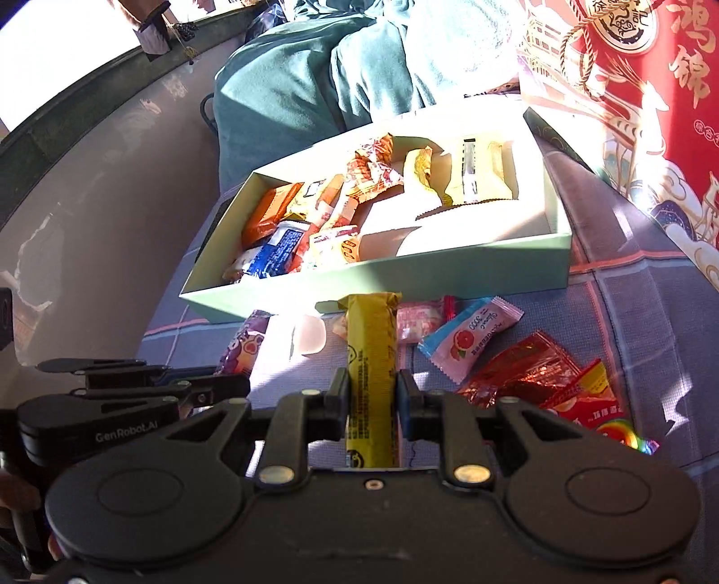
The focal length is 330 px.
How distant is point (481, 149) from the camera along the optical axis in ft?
1.072

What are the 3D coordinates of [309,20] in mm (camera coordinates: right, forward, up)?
(-190, 727, 815)

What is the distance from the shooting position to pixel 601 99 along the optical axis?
0.211 metres

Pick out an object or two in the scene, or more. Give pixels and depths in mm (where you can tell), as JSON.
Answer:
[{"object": "green box", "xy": [405, 279], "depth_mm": 245}, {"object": "purple snack", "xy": [245, 346]}, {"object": "long yellow bar", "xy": [372, 346], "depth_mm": 135}]

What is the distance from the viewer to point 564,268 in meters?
0.208

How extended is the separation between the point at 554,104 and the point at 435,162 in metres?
0.163

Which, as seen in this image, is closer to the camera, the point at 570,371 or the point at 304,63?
the point at 570,371

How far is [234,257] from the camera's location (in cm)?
41.1

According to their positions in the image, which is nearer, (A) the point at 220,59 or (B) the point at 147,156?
(B) the point at 147,156

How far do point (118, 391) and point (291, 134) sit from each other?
0.590m

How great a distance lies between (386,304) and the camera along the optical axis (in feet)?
0.473

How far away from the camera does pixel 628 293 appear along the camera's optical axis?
0.199m

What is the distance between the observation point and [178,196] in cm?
110.5

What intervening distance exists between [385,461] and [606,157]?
12.87 inches

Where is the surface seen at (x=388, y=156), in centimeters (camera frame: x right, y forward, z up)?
(1.7, 36.9, 16.4)

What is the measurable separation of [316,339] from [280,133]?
1.599 ft

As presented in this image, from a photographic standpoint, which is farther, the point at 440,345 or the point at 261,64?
the point at 261,64

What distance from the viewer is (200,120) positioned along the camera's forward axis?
1208mm
